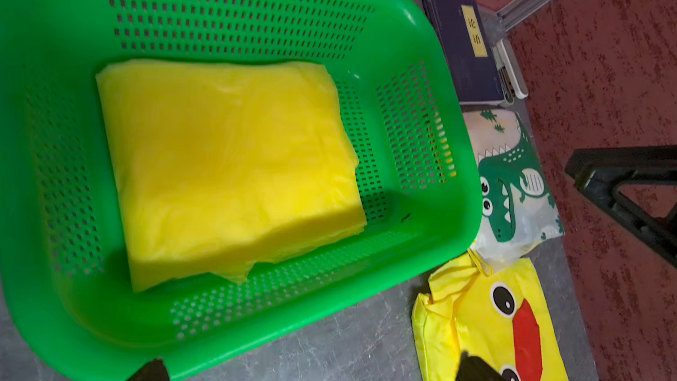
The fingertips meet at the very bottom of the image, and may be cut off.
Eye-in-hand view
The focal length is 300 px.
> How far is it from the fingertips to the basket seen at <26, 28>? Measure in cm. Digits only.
23.4
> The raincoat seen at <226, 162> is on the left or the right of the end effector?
left
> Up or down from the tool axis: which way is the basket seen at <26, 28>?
up
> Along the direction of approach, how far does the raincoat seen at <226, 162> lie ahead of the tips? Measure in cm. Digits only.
19.2
